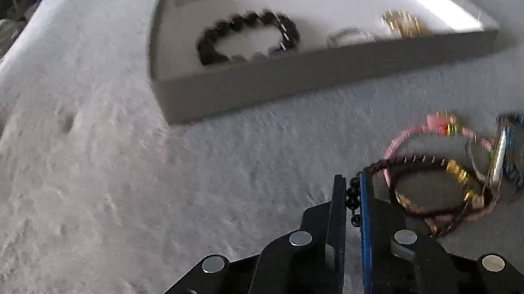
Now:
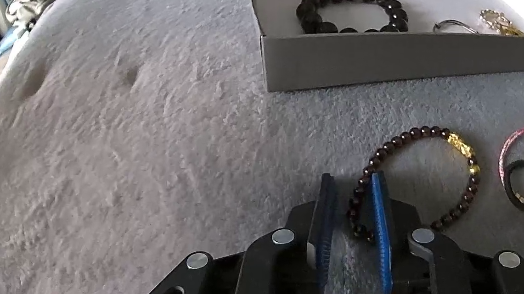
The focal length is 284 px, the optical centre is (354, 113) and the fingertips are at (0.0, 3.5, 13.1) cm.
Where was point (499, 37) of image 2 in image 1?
[393, 40]
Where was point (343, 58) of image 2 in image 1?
[228, 87]
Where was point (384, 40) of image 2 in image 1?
[266, 65]
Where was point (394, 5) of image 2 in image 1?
[288, 26]
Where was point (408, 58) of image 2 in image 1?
[293, 77]
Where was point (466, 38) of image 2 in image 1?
[353, 49]
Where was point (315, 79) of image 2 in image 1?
[205, 109]
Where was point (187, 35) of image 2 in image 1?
[109, 81]
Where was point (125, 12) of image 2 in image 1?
[61, 64]
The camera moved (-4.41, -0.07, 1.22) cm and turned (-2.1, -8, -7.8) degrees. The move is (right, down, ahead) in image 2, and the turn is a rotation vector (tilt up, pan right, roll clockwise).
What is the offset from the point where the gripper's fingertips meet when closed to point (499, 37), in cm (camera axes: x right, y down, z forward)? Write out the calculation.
Same point in image 1: (393, 40)
Lens distortion: too large to triangulate
Estimated depth ≈ 15.8 cm
Right of the camera ≈ 9.2 cm
Down from the camera ≈ -4.8 cm
From the fingertips = (right, down, depth) − fingertips = (9.2, -4.8, 15.8) − (0.0, 3.5, 13.1) = (9.2, -8.3, 2.7) cm
Would closing now pinch that exact spot? no
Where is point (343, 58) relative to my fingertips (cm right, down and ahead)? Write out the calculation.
Same point in image 1: (228, 87)
Lens distortion: too large to triangulate
Estimated depth ≈ 13.9 cm
Right of the camera = (x − centre x) × depth ÷ focal length = (343 − 354) × 13.9 ÷ 284 = -0.5 cm
Down from the camera = (y − centre y) × depth ÷ focal length = (58 − 113) × 13.9 ÷ 284 = -2.7 cm
From the fingertips = (right, down, depth) − fingertips = (-0.5, -2.7, 13.9) − (0.0, 3.5, 13.1) = (-0.5, -6.2, 0.8) cm
Would closing now pinch that exact spot? no
